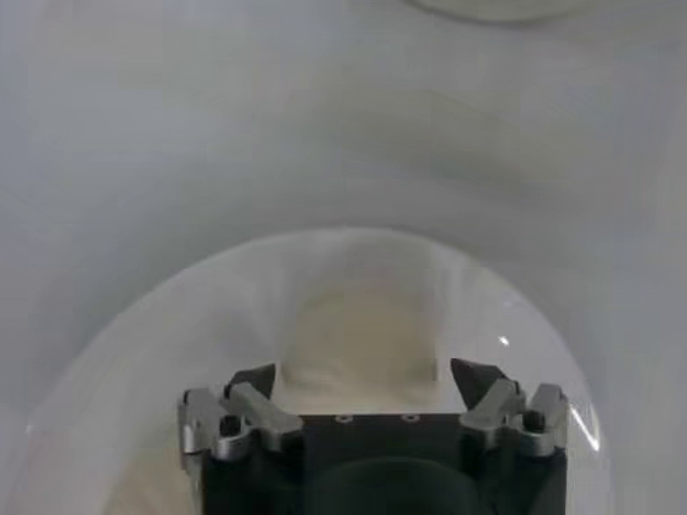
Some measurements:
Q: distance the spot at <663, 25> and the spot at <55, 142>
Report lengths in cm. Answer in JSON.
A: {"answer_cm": 37.0}
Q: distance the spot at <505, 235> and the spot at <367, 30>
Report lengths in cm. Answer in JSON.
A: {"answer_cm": 14.2}
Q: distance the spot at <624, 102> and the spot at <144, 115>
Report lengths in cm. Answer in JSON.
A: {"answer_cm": 28.8}
